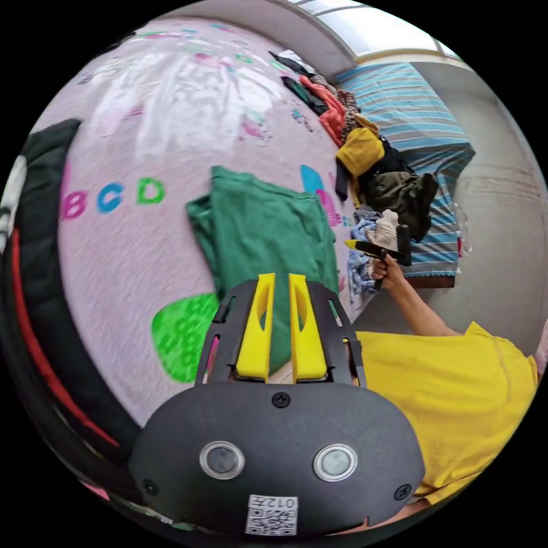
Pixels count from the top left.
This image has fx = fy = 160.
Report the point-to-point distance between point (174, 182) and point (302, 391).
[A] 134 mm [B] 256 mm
B
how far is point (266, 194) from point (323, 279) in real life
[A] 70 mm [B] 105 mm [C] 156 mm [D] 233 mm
D
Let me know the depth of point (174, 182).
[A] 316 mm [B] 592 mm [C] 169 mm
C
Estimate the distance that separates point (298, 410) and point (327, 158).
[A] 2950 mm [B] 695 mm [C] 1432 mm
B
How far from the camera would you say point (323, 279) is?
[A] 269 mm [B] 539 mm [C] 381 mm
C
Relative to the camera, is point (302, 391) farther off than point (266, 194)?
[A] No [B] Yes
A
